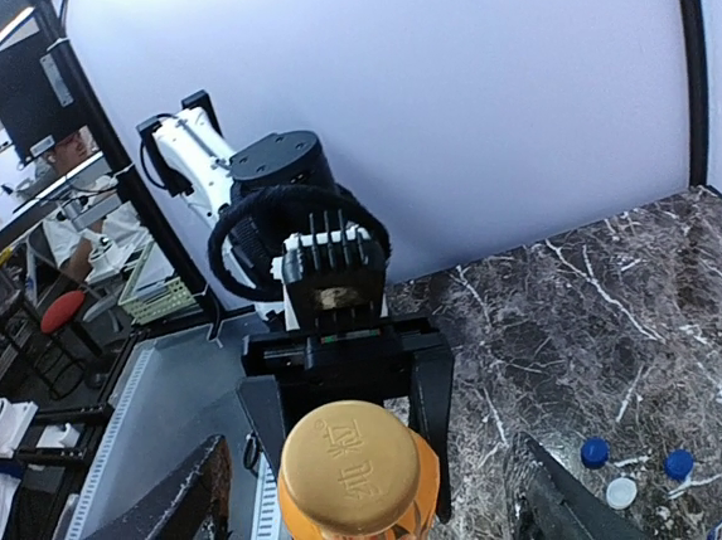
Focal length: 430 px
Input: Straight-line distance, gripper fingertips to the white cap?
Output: ~40.1 cm
